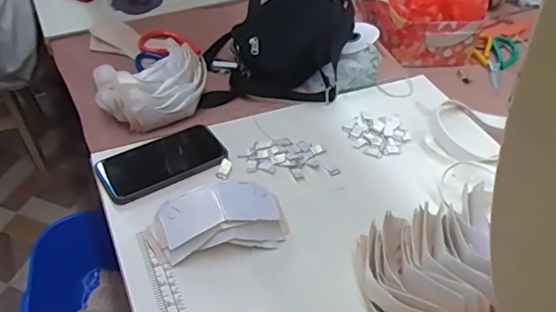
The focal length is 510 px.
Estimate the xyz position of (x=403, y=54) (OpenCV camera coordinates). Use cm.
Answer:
(24.3, -19.8, 98.1)

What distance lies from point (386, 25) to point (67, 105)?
1.165 meters

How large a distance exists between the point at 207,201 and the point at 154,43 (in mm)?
430

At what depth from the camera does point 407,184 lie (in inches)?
25.90

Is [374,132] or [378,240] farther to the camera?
[374,132]

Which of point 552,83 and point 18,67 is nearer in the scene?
point 552,83

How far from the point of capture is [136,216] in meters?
0.592

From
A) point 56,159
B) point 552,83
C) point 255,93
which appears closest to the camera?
point 552,83

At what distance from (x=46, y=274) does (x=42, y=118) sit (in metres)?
0.631

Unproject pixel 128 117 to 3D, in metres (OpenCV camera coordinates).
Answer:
(-0.203, -0.053, 0.684)

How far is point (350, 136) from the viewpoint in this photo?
70.8 cm

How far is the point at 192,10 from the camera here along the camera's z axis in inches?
36.16

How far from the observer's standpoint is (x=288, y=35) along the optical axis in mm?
823

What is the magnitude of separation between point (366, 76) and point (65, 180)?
116.1 centimetres

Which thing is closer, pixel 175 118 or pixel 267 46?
pixel 175 118

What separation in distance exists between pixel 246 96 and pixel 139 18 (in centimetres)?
26.1

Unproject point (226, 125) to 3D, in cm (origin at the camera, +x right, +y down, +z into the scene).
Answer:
(-7.3, -4.3, 71.6)

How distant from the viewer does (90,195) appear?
145.0 cm

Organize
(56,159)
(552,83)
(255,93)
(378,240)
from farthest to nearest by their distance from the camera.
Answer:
(56,159)
(255,93)
(378,240)
(552,83)

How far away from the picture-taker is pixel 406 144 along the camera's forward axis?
2.318ft

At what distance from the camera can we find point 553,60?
12.5cm

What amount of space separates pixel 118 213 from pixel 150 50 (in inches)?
14.42

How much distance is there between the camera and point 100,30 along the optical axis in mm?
841
